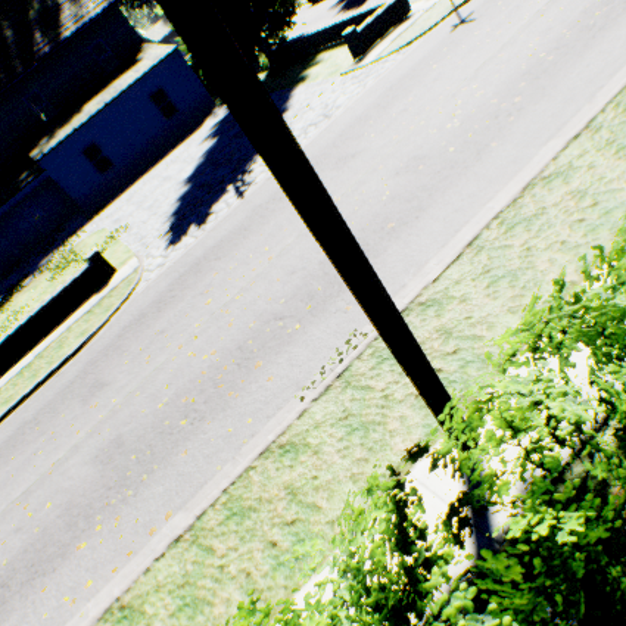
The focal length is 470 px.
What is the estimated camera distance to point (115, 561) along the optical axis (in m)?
6.25

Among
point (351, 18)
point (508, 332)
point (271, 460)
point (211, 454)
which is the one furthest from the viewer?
point (351, 18)

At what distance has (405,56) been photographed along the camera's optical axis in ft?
51.6

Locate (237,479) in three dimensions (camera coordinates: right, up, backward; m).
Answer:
(-0.96, -2.16, -5.91)

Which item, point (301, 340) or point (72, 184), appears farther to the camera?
point (72, 184)

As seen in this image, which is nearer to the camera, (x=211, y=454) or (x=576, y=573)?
(x=576, y=573)

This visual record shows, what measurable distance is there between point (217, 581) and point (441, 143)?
8.85 metres

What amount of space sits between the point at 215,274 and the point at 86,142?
2156 cm

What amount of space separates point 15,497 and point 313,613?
916cm

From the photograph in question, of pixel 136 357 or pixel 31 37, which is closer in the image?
pixel 136 357

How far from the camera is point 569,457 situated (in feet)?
12.5

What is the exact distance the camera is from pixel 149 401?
8.96 m

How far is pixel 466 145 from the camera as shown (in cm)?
927

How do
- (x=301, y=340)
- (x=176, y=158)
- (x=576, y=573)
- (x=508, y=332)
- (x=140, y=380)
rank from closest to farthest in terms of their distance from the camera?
1. (x=576, y=573)
2. (x=508, y=332)
3. (x=301, y=340)
4. (x=140, y=380)
5. (x=176, y=158)

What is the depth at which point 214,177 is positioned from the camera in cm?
1865

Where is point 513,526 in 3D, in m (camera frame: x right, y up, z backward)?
(1.00, -1.07, -2.18)

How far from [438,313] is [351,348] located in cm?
137

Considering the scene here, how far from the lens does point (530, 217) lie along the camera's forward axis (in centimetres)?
646

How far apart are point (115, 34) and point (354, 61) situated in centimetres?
2063

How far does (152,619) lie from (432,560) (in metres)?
4.24

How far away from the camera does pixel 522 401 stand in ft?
8.58

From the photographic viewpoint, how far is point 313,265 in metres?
9.21

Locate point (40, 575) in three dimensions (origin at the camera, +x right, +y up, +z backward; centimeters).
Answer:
(-412, -400, -696)
